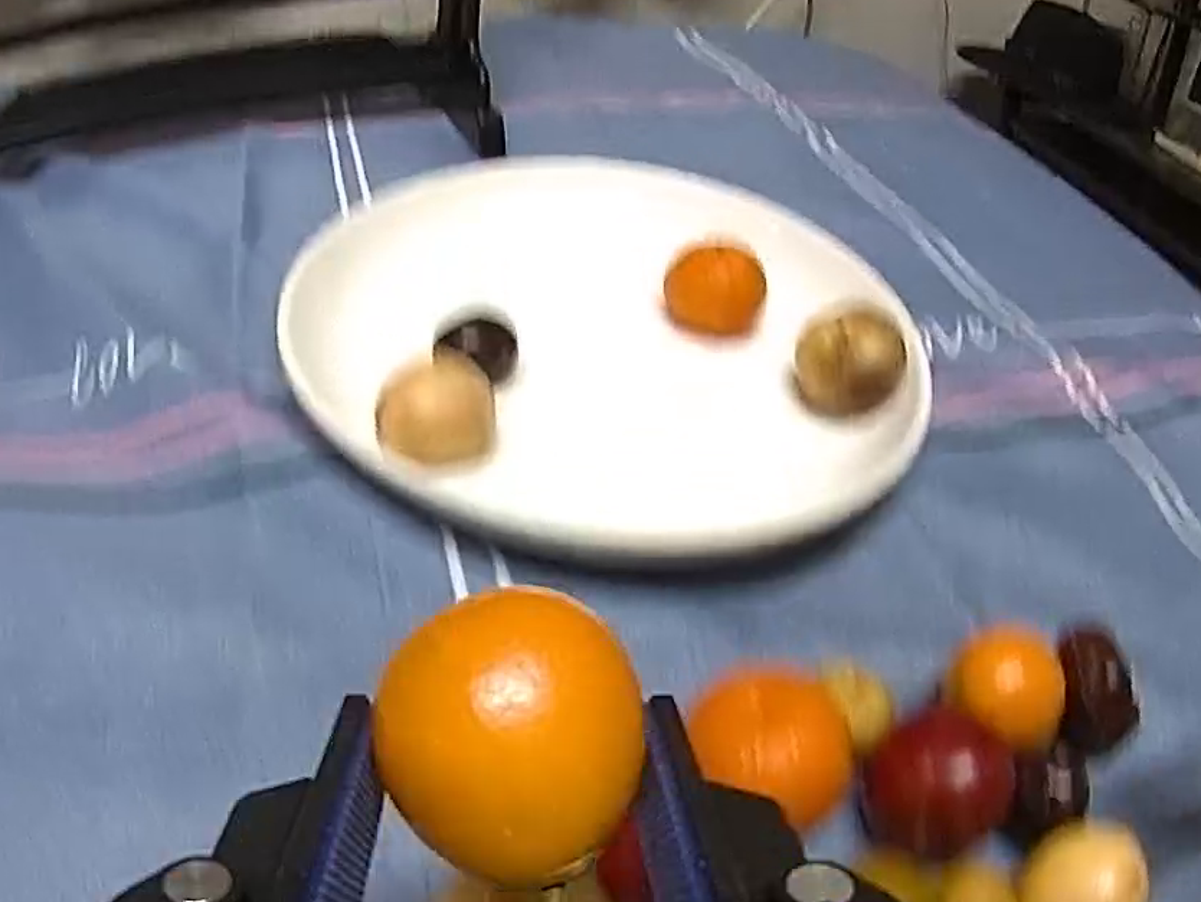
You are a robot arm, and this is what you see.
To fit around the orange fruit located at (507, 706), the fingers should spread 3 cm.
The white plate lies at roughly 32 cm from the camera.
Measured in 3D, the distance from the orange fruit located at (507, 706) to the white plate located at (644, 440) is 23 cm.
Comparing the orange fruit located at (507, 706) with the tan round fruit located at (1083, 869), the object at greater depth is the tan round fruit.
